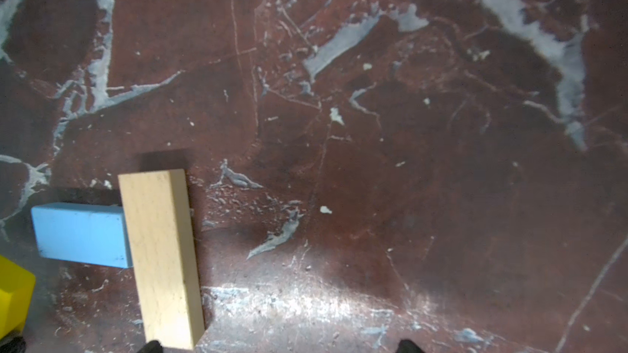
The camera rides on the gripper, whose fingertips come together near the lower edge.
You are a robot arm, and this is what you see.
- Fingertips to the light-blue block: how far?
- It's 12.2 cm.
